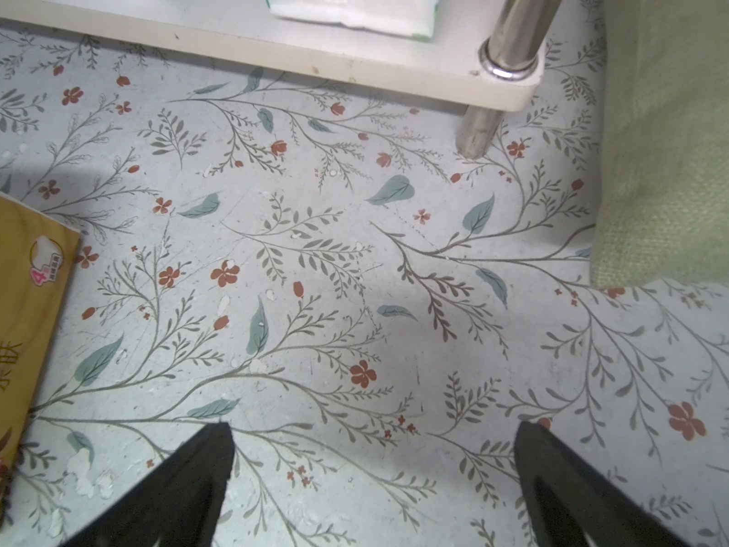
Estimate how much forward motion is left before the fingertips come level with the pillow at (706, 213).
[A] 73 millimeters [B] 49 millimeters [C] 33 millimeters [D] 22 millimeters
B
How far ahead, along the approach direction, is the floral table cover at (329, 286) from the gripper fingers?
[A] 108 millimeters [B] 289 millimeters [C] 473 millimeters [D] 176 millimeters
A
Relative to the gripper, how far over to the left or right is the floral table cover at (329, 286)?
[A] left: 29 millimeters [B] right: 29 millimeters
A
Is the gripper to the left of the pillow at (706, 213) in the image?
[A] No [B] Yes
B
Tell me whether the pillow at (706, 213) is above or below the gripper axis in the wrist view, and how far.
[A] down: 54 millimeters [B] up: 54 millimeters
B
